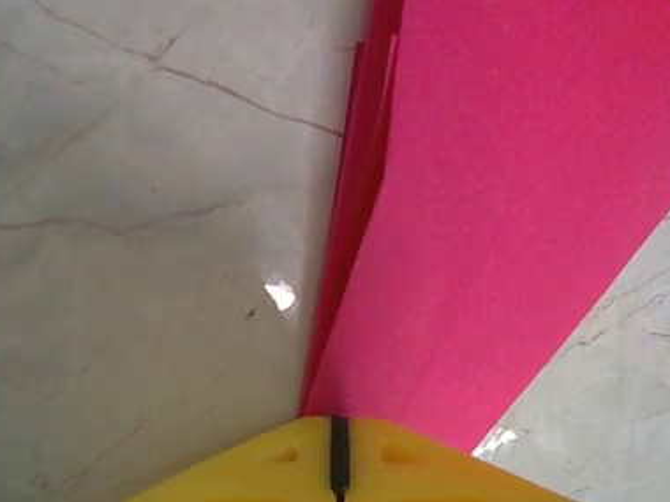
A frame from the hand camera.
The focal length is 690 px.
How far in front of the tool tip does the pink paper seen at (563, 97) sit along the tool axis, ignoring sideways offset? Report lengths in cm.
~2.9cm
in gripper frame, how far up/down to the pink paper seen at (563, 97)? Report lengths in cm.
Up 4.1cm
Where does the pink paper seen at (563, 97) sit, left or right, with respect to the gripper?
Right
